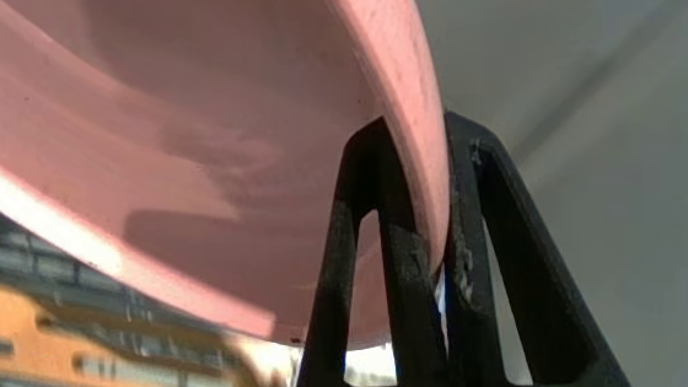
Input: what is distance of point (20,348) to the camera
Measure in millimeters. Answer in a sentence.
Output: The distance between the lens and point (20,348) is 444 mm.
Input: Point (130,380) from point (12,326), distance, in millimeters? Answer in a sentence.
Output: The vector from point (130,380) to point (12,326) has a length of 71 mm.
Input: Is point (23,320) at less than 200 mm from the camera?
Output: nope
